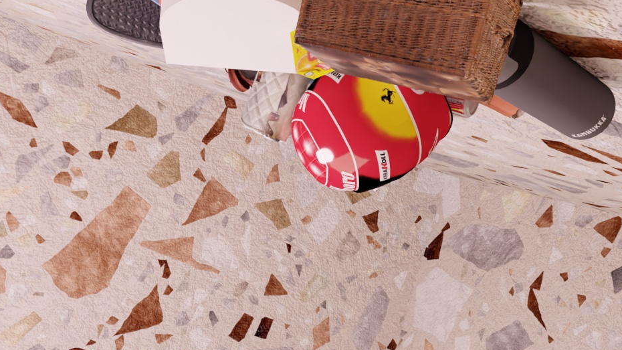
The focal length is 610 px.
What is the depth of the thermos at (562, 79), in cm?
71.8
